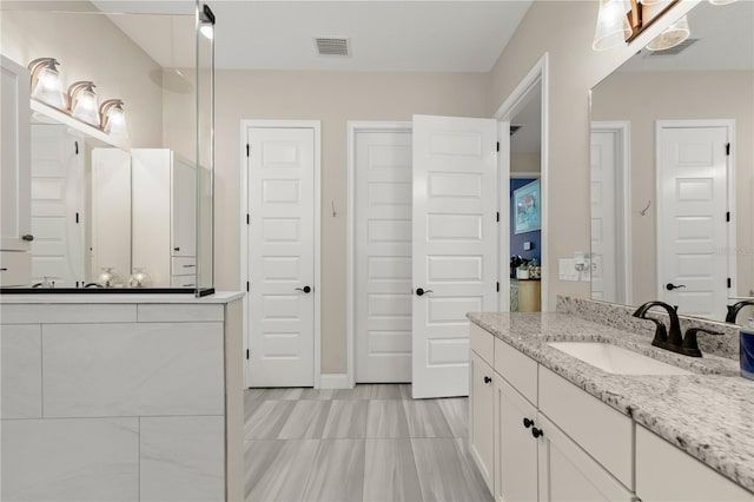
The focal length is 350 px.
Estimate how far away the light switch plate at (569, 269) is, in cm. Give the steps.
Edges: (570, 257), (570, 281)
True size ≈ 13.2 cm
Apparent size = 281 − 257 = 24 px
Distance from the camera = focal length × true size / apparent size = 350 × 13.2 / 24 = 192.5 cm
